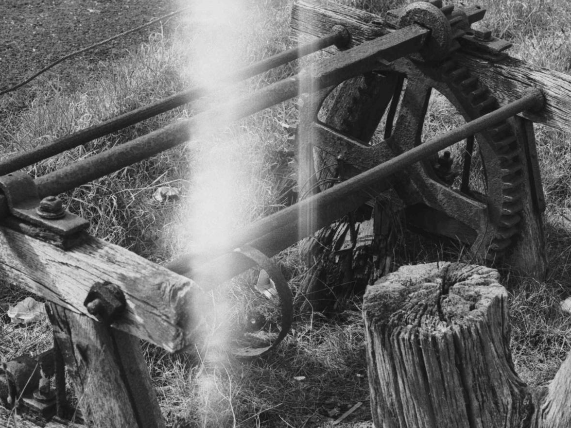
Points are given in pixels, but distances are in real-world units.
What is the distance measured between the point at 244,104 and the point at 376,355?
1099mm

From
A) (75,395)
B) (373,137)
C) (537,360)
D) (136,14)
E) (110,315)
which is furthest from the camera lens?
(136,14)

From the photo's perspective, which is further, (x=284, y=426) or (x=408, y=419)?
(x=284, y=426)

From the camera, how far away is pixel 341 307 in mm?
4170

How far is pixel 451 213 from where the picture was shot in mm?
4206

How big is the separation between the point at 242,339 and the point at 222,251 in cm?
91

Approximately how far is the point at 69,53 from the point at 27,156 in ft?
9.31

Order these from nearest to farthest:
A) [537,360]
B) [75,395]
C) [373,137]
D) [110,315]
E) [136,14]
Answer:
[110,315]
[75,395]
[537,360]
[373,137]
[136,14]

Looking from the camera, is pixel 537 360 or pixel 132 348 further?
pixel 537 360

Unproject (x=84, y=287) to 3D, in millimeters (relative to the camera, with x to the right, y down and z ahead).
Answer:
(-543, 198, 2591)

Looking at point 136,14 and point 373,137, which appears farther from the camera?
point 136,14

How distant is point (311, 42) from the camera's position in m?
4.15

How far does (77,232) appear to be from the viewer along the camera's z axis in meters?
2.63

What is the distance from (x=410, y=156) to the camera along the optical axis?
11.4 feet

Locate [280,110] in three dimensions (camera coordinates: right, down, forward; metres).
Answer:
(-0.03, -0.57, 5.31)

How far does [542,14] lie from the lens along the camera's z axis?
6167 millimetres

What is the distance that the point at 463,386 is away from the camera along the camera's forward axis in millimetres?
2645

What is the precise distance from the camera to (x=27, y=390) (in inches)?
123

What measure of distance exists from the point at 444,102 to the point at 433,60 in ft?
4.44

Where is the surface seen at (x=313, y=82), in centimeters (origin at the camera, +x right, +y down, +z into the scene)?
(10, -48, 356)

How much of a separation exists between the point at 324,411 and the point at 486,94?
1486 millimetres

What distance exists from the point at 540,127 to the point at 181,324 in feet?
10.8

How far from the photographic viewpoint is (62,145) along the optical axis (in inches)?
128
